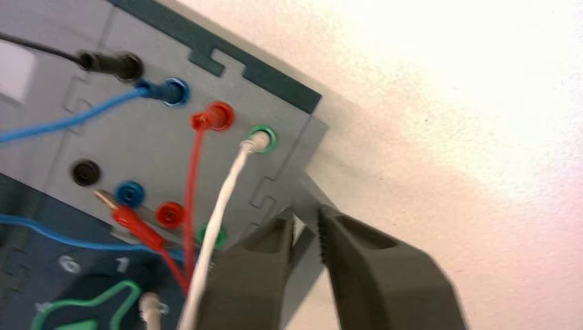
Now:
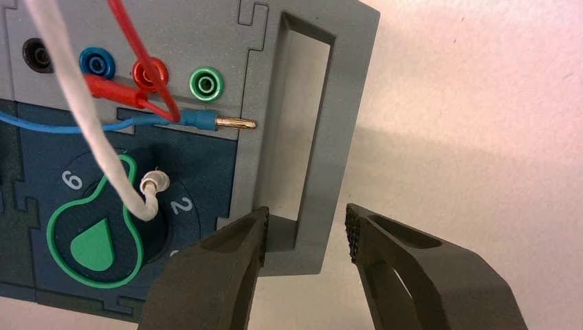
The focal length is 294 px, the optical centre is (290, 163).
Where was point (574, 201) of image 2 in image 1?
out of view
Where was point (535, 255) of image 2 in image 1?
out of view
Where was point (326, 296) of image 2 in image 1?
out of view
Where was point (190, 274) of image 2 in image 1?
on the gripper
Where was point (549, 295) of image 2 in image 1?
out of view
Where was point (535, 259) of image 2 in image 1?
out of view
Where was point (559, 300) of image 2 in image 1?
out of view
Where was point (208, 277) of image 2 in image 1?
on the gripper
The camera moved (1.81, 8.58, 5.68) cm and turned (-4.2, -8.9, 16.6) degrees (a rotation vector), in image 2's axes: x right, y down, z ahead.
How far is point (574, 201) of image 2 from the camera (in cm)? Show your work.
In image 1: out of view, so can't triangulate
Estimated depth ≈ 20.2 cm
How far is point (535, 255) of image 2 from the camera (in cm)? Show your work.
In image 1: out of view, so can't triangulate
Estimated depth ≈ 21.7 cm
